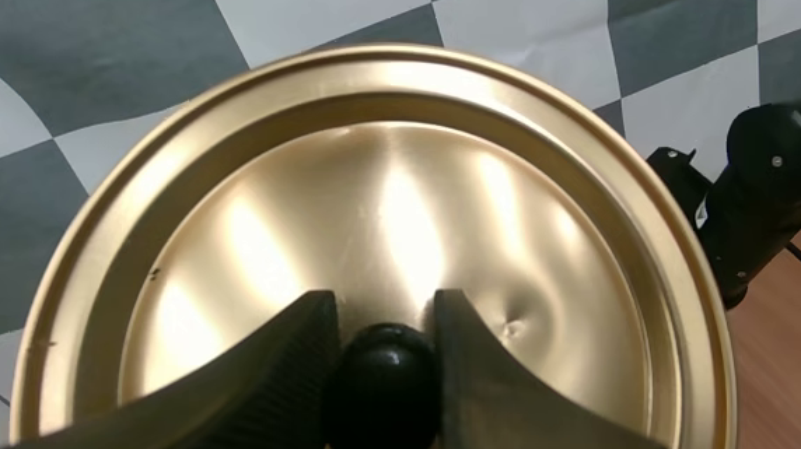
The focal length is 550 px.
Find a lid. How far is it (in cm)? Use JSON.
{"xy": [384, 175], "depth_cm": 14.9}
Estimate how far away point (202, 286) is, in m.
0.143
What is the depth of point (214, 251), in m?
0.145
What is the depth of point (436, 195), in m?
0.149
